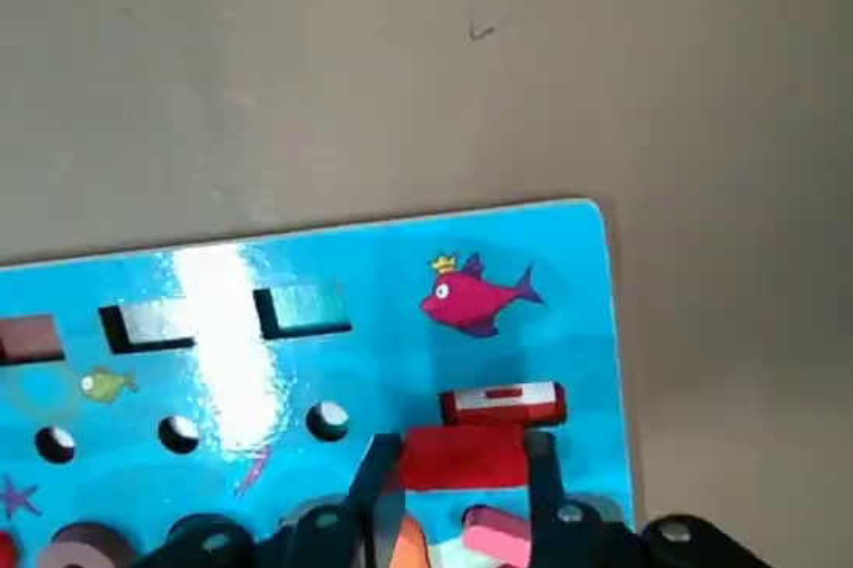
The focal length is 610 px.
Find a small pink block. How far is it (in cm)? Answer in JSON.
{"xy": [493, 534], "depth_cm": 16.5}
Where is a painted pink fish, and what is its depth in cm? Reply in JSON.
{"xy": [462, 301], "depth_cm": 15.7}
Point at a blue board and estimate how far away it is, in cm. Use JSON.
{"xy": [282, 324], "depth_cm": 16.5}
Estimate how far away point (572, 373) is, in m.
0.160
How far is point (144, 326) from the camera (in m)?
0.167
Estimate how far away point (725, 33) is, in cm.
13.9
